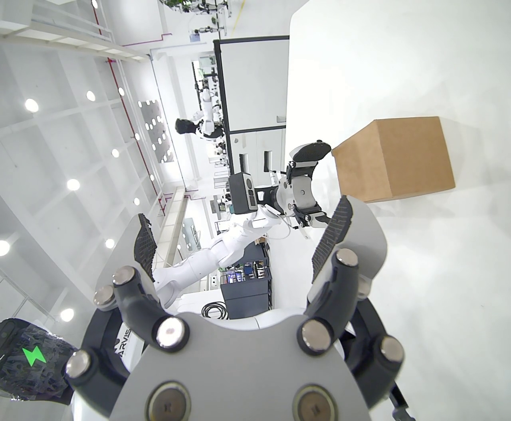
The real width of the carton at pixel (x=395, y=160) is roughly 8.5 centimeters.
